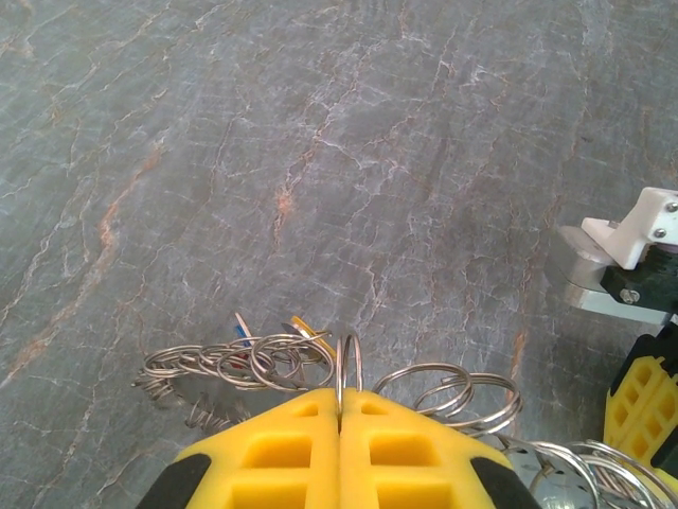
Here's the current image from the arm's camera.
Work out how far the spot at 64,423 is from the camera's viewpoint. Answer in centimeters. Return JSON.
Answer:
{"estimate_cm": 20.9}
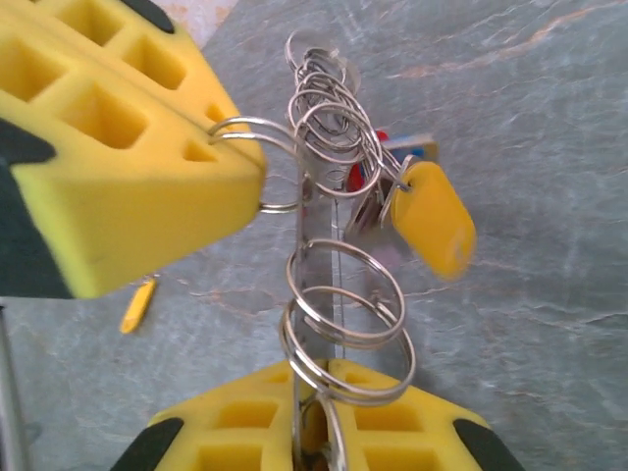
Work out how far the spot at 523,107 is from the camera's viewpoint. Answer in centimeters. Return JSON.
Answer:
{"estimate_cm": 20.6}
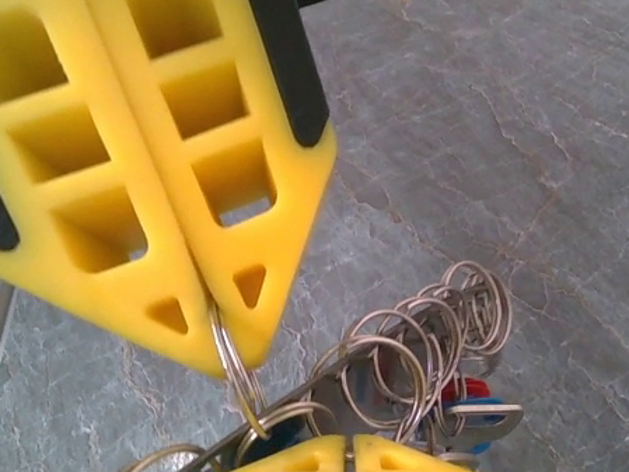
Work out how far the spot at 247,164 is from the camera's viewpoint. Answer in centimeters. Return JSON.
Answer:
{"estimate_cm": 8.4}
